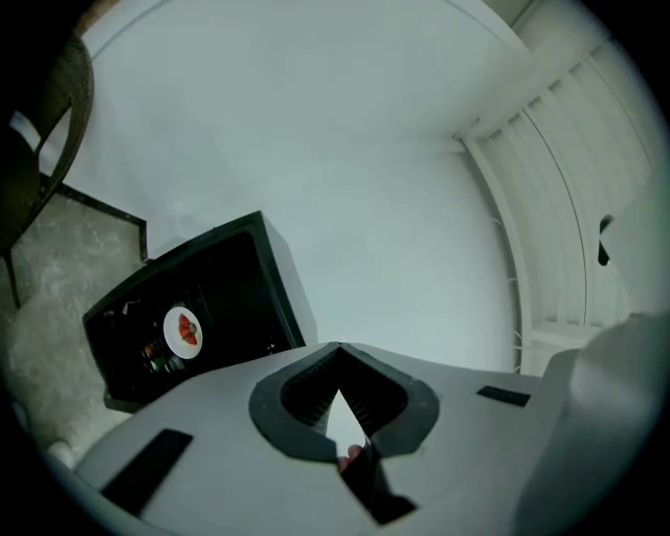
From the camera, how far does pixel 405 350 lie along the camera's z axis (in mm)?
767

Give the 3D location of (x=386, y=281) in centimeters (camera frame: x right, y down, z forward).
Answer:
(25.4, 7.5, 76.9)

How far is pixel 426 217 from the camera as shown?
795 millimetres

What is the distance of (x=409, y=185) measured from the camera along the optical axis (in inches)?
30.65

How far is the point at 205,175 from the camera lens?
1.886 ft

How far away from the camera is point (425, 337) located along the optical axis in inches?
30.73

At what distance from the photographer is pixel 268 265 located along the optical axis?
27.1 centimetres

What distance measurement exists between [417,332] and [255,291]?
0.819 m

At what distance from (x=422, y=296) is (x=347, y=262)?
46.0cm

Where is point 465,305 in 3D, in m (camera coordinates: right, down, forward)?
(0.810, 0.246, 0.814)

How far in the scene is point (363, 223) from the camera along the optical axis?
2.468ft

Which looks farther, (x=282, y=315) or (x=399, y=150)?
(x=399, y=150)

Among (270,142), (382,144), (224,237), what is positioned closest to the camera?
(224,237)

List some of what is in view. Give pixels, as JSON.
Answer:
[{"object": "plate", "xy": [184, 331]}]

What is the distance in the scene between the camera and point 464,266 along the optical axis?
82.5 cm

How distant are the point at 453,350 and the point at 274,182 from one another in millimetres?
1410
